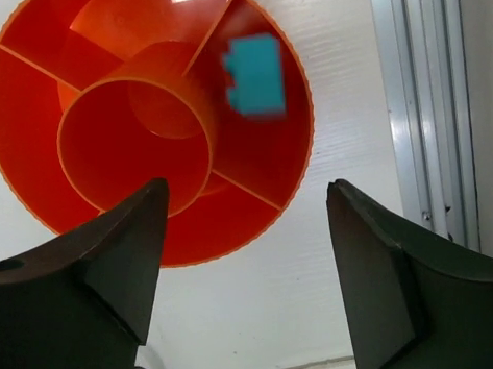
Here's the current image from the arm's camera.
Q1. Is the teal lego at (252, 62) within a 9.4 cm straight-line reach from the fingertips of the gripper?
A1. Yes

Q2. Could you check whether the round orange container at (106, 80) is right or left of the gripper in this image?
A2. left

